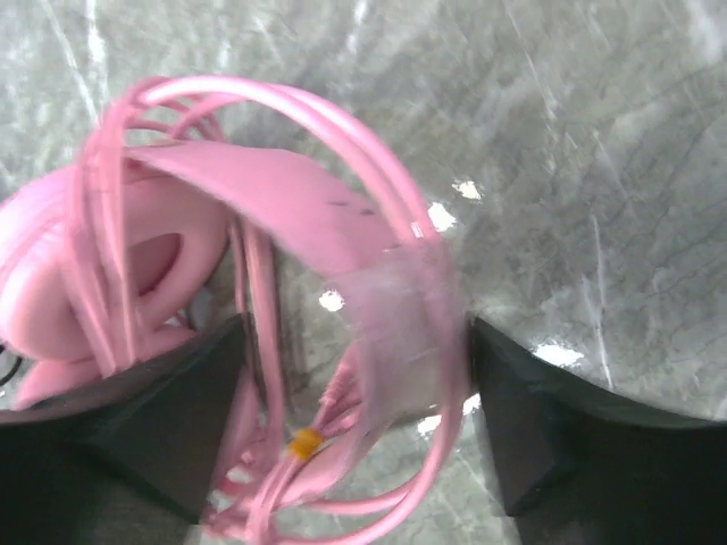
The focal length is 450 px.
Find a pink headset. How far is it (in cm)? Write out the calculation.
Pixel: (111, 241)
Edge pixels: (46, 176), (457, 434)
Size in the image = √((457 − 46)² + (434 − 176)²) = 485 px
True size ≈ 16.9 cm
Distance from the camera = focal length × true size / size in the image = 450 × 16.9 / 485 = 15.7 cm
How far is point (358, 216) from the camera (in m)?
0.132
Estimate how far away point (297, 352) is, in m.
0.236
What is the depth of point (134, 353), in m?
0.160
